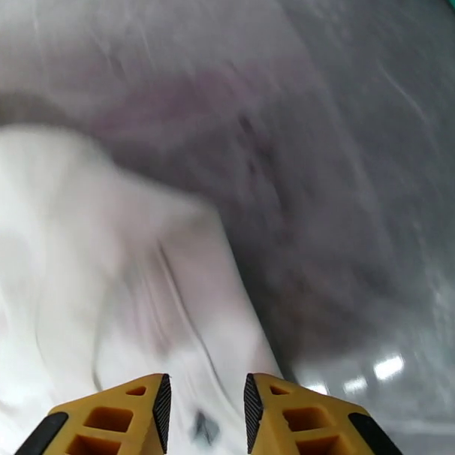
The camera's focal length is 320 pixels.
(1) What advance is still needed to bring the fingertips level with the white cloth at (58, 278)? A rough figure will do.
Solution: 4 cm
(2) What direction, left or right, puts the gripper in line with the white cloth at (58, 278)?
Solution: Left
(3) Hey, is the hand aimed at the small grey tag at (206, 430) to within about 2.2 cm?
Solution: No
